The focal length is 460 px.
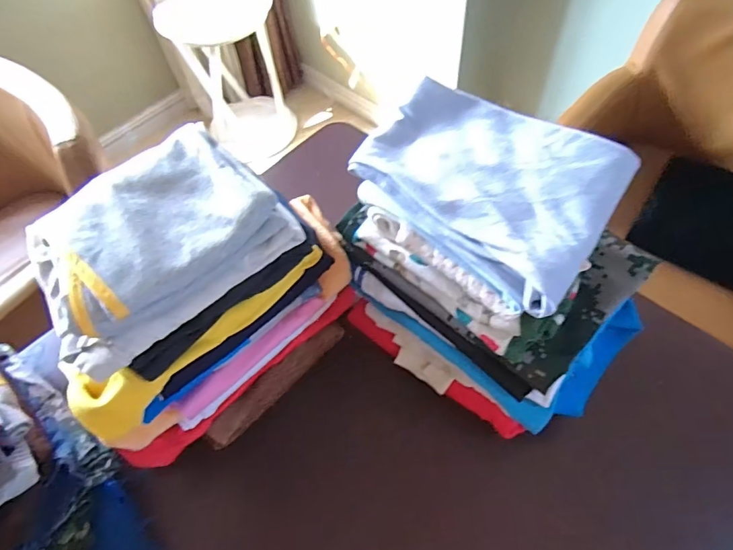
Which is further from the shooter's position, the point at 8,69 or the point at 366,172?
the point at 8,69

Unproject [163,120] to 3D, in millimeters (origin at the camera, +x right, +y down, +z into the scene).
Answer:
(-975, -740, 2190)

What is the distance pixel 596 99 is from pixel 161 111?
6.110ft

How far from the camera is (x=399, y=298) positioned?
22.34 inches

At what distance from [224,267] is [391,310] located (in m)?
0.25

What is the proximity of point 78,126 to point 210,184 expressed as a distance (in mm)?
743

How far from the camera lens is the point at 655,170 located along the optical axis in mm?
1263

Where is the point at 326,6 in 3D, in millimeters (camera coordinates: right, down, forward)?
(-163, -1093, 1858)

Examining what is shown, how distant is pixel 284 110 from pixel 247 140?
22.0cm

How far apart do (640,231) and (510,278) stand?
0.90 metres

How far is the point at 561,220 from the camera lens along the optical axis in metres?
0.39

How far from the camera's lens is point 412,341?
619 millimetres

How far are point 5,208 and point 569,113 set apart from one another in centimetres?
171.7

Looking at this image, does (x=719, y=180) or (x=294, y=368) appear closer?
(x=294, y=368)

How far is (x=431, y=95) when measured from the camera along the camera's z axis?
46.1 cm

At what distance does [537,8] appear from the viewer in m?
1.57

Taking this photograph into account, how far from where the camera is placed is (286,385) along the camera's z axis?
63.1cm

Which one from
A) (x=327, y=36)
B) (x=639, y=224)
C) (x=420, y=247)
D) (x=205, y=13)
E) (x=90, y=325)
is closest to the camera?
(x=90, y=325)

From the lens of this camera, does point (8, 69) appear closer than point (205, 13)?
Yes

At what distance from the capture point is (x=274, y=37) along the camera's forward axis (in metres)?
1.99

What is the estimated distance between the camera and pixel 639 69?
1192 millimetres

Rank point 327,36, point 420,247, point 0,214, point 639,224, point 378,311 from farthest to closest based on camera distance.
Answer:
point 327,36 > point 0,214 > point 639,224 > point 378,311 > point 420,247

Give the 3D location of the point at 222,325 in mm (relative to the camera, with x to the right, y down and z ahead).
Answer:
(-147, 52, 466)
